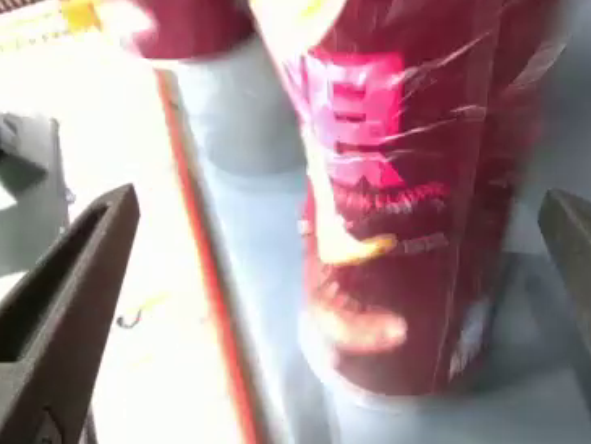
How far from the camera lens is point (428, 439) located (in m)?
0.177

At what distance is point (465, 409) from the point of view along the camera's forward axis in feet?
0.596

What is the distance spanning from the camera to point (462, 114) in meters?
0.095

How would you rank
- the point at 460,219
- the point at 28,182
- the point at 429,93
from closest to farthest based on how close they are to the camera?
the point at 429,93, the point at 460,219, the point at 28,182

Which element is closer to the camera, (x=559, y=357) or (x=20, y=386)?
(x=20, y=386)

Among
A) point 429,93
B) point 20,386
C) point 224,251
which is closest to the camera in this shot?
point 20,386

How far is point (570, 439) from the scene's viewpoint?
17.2cm

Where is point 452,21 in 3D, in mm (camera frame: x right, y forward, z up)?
(25, 83, 32)

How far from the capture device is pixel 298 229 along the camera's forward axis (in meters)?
0.242

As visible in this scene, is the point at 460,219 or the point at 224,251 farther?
the point at 224,251

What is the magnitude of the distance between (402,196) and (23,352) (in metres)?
0.074

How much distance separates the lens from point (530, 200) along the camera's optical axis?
0.243 meters

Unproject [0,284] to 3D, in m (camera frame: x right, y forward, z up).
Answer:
(-0.201, 0.363, -0.043)

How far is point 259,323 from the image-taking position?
212mm

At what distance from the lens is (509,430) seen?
0.577ft

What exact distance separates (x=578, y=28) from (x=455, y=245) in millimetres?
275

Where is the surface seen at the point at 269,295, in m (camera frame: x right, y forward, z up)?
(-0.010, 0.220, -0.031)

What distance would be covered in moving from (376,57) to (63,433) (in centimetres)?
7.9

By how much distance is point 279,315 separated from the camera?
213 mm

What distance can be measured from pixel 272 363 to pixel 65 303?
0.414 ft

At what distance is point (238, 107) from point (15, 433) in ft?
0.596

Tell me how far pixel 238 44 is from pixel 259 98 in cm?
2.8

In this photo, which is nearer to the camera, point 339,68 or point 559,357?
point 339,68
